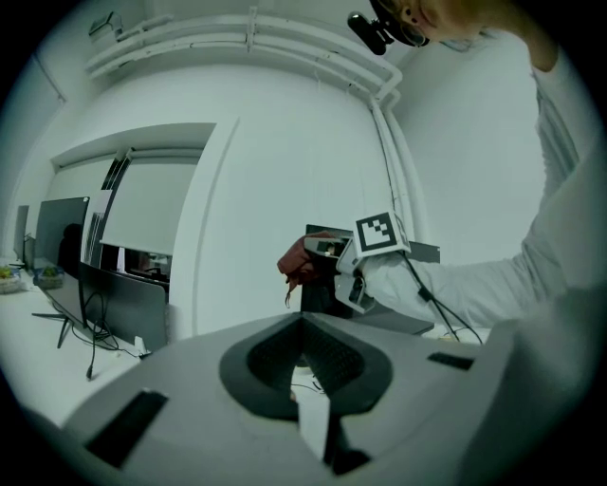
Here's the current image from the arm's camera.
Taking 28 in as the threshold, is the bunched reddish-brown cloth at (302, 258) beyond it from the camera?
no
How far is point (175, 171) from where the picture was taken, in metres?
approximately 0.62 m
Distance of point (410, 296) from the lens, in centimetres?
approximately 16 cm
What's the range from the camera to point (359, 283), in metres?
approximately 0.22 m
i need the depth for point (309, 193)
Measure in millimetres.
approximately 642 mm
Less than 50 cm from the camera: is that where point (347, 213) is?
no
